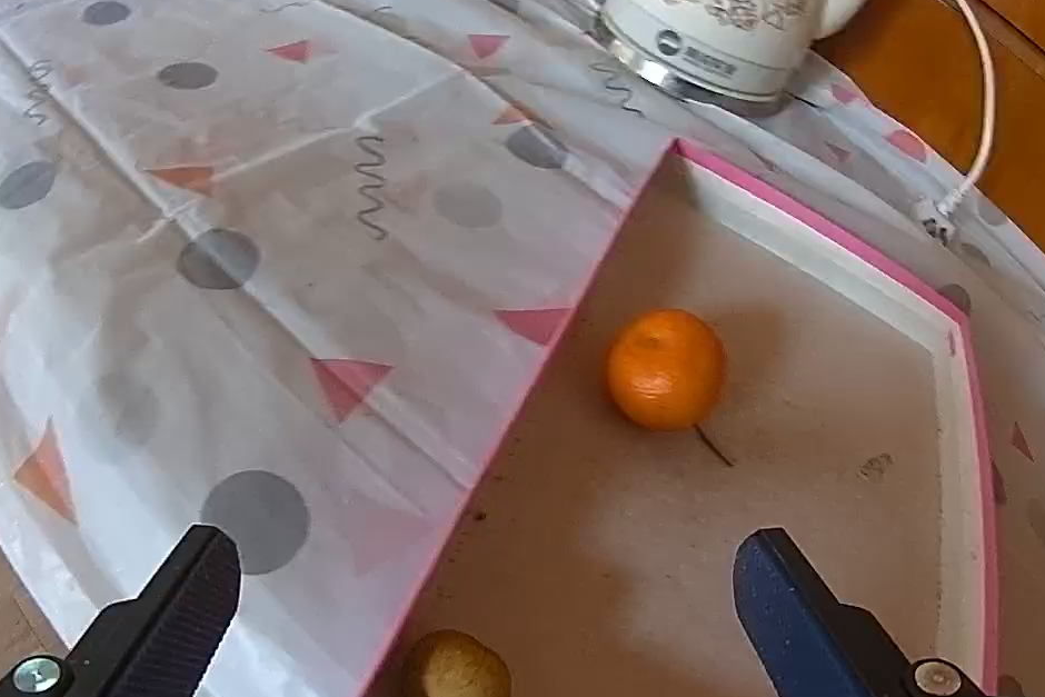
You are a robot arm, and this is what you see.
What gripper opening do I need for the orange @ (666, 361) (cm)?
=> 3.8 centimetres
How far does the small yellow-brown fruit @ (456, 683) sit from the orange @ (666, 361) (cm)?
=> 11.7 centimetres
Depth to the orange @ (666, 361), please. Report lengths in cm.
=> 20.8 centimetres
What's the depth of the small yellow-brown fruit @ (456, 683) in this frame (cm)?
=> 13.9 centimetres
